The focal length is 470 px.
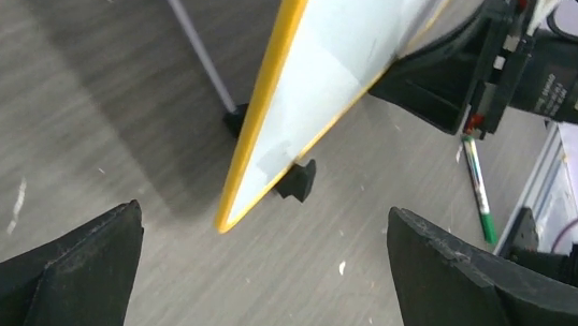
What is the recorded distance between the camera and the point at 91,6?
0.228 m

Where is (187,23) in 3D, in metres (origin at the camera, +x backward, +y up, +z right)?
(-0.269, 0.082, -0.060)

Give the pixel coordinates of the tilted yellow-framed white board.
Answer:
[352,27]

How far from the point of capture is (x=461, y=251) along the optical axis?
10.3 cm

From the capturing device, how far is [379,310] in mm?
404

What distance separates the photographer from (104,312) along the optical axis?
0.377 feet

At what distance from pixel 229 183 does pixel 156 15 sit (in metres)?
0.114

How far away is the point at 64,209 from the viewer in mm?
217

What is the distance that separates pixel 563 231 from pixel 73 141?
802mm

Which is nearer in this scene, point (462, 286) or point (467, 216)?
point (462, 286)

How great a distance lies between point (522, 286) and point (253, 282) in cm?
23.5

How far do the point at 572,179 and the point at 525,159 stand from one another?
21.8 cm

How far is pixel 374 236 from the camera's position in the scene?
1.316 feet

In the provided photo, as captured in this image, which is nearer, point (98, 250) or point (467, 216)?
point (98, 250)

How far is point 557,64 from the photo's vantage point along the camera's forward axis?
0.301 metres

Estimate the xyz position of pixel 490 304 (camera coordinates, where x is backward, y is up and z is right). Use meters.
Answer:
(-0.081, -0.024, 0.035)

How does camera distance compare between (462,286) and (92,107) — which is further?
(92,107)

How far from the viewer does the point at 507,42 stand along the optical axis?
0.294m
